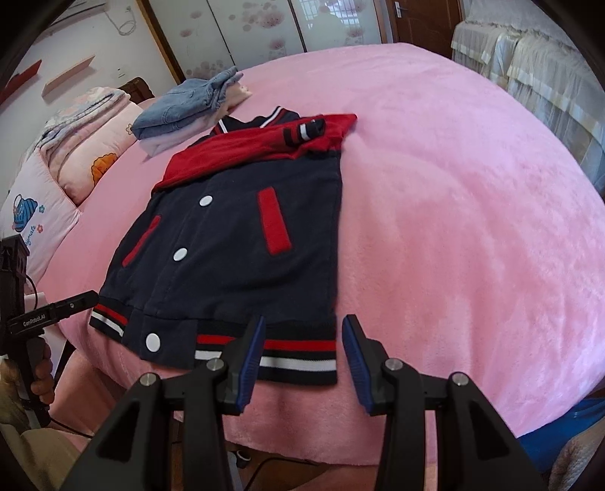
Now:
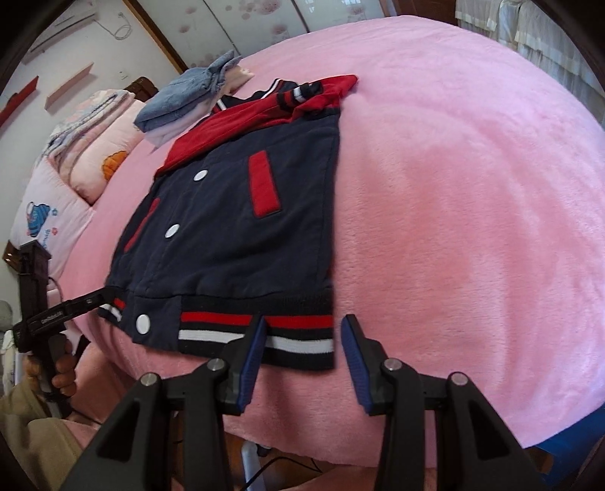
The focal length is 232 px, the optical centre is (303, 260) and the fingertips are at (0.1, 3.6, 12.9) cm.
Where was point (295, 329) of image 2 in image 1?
[305, 351]
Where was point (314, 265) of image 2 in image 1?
[324, 300]
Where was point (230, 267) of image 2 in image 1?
[246, 297]
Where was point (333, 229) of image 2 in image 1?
[337, 269]
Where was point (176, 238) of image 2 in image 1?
[185, 263]
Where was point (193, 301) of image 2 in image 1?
[209, 325]
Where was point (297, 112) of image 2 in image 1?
[302, 150]
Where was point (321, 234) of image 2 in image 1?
[329, 275]
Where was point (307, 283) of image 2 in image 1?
[317, 315]
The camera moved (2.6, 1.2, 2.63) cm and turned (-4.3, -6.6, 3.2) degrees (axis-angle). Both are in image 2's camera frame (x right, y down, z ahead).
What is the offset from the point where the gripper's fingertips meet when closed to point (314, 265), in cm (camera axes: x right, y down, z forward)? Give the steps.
Same point in image 1: (324, 300)
Lens distortion: small
Corrected for the turn = (324, 300) rotated by (4.3, 6.6, -3.2) degrees = (353, 281)
Disparity in x = 353 - 314 = 39 px
Pixels from centre = 353 - 303 = 50 px
Depth = (focal length * move right - pixels from centre * move ahead) / disparity = (232 * 2.6 - 50 * 2.63) / 39 = (603.2 - 131.5) / 39 = 471.7 / 39 = 12.1 cm
Right of the camera = (x - centre x) * depth / focal length = (314 - 303) * 12.1 / 232 = 0.6 cm
Down from the camera = (y - centre y) * depth / focal length = (265 - 260) * 12.1 / 232 = 0.3 cm
Offset = (right, down, depth) - fingertips = (0.6, 0.3, 12.1) - (0.1, 3.6, 12.9) = (0.5, -3.3, -0.8) cm
Would closing now pinch that exact spot? no
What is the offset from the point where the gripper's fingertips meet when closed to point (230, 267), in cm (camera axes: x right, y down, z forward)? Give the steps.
Same point in image 1: (246, 297)
Lens distortion: small
Corrected for the turn = (246, 297) rotated by (4.3, 6.6, -3.2) degrees = (276, 281)
Disparity in x = 276 - 230 = 46 px
Pixels from centre = 276 - 303 = -27 px
Depth = (focal length * move right - pixels from centre * move ahead) / disparity = (232 * 2.6 - (-27) * 2.63) / 46 = (603.2 - (-71.01)) / 46 = 674.21 / 46 = 14.7 cm
Right of the camera ≈ -4.8 cm
Down from the camera ≈ 0.5 cm
Offset = (right, down, depth) - fingertips = (-4.8, 0.5, 14.7) - (0.1, 3.6, 12.9) = (-4.9, -3.1, 1.8) cm
Would closing now pinch that exact spot? no
